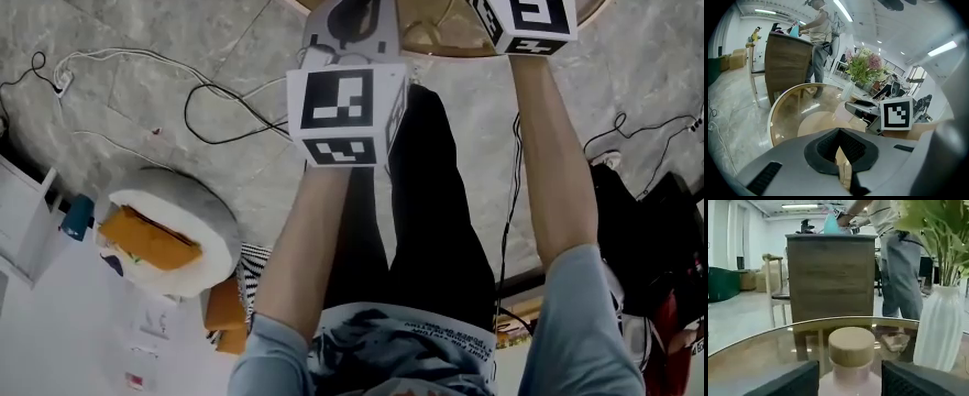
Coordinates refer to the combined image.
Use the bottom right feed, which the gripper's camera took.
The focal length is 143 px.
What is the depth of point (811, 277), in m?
0.728
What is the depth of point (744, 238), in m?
3.797
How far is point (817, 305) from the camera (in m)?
0.757
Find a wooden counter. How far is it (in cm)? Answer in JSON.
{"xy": [832, 277], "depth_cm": 74.4}
